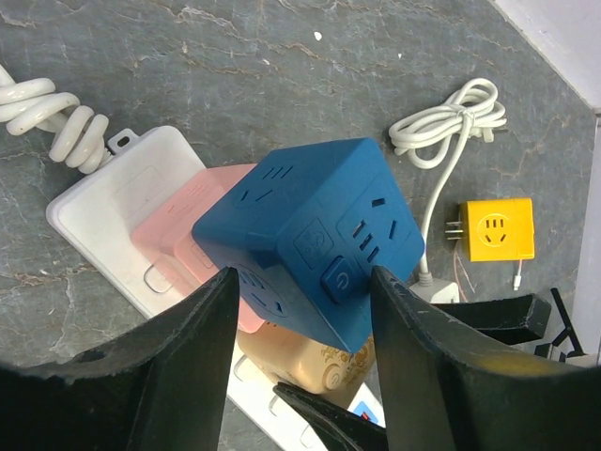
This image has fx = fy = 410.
**Question:** If some code reports x(the pink cube at (163,240)) > x(the blue cube plug at (310,223)) for this photo, which way across the image, left or right, does its x-axis run?
**Answer:** left

**Question:** A sideways reach starts at the pink cube at (163,240) and ends at the blue cube plug at (310,223). Which image direction is that, right or left?
**Answer:** right

**Question:** Does the power strip at (100,210) come before or after the image centre in a left-to-right scan?
**Answer:** before

